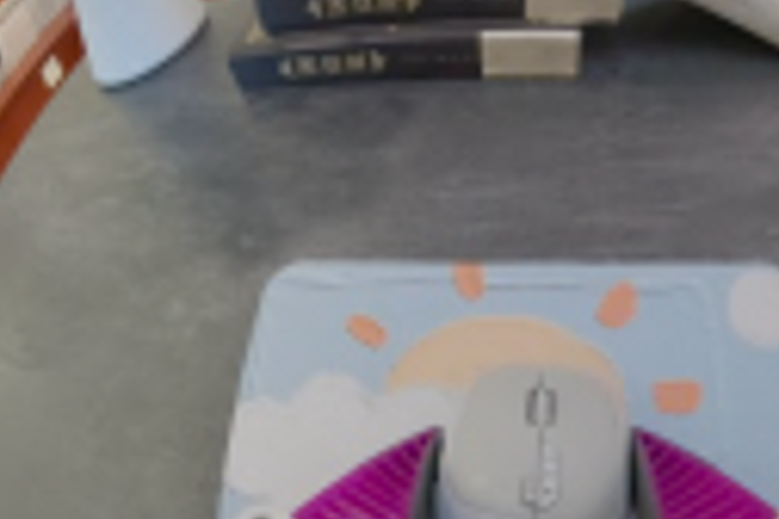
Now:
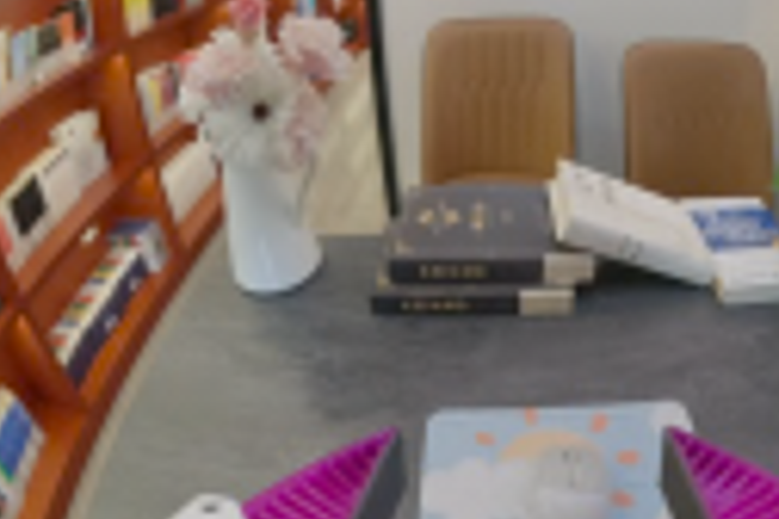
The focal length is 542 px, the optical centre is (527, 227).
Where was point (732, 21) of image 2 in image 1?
out of view
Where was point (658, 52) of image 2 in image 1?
out of view
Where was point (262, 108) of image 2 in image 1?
out of view
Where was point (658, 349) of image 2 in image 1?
[738, 156]
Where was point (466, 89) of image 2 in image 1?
out of view
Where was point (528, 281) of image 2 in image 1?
[497, 16]
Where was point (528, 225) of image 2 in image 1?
out of view
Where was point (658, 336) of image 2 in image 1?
[737, 133]
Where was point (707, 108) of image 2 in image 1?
out of view
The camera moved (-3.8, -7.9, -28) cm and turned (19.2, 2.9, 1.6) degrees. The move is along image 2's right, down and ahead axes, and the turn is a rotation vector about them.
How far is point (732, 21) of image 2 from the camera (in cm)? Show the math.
Match in image 1: out of view, so can't triangulate
Depth by eye ≈ 149.1 cm
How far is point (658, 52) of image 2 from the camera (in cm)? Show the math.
Match in image 1: out of view, so can't triangulate
Depth by eye ≈ 118.2 cm
